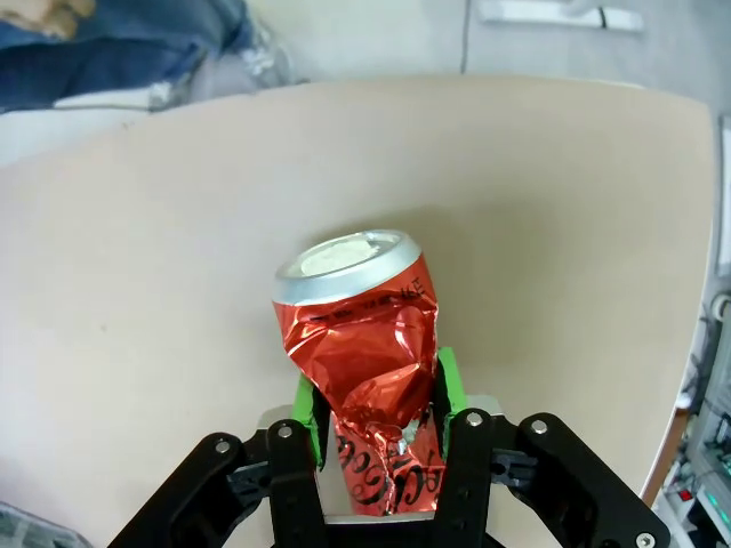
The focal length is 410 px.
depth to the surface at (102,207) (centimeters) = 16.1
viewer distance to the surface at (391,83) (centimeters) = 14.1
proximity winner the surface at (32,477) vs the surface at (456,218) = surface at (456,218)
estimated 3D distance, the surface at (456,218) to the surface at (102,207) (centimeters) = 15.4
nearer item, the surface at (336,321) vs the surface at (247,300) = surface at (336,321)
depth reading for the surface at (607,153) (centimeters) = 14.2
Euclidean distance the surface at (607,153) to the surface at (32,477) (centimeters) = 44.3
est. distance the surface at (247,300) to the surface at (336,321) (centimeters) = 6.5
